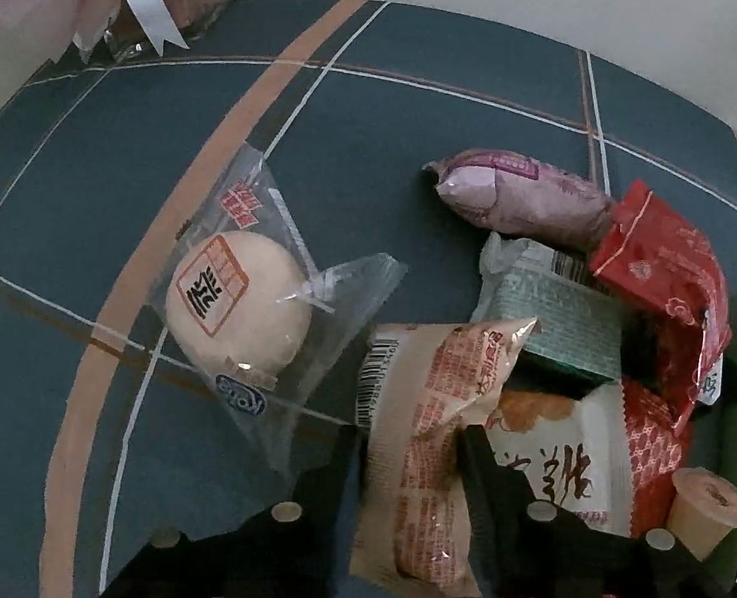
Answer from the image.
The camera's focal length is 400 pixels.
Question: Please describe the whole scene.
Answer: Several wrapped items, including red, purple and green packages, are gathered on the right side of a dark blue surface. A round, pale item in a clear wrapper lies apart on the left. Dark gripper fingers reach in from the bottom edge, on either side of a packet with a barcode.

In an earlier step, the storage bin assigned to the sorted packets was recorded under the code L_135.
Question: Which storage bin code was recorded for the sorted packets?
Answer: The recorded storage bin code was L_135.

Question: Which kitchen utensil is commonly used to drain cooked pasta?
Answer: A colander.

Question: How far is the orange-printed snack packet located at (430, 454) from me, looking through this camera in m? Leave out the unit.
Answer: 0.112

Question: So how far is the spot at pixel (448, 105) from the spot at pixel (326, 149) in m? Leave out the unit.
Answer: 0.108

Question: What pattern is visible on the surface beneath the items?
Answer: The surface has a pattern of crossing white and brownish lines.

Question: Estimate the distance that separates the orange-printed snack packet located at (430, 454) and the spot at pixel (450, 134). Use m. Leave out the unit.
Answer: 0.238

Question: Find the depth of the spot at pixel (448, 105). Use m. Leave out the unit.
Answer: 0.290

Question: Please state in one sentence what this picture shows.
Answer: The picture shows a dark gripper positioned at a packaged item among several other wrapped items on a dark blue surface.

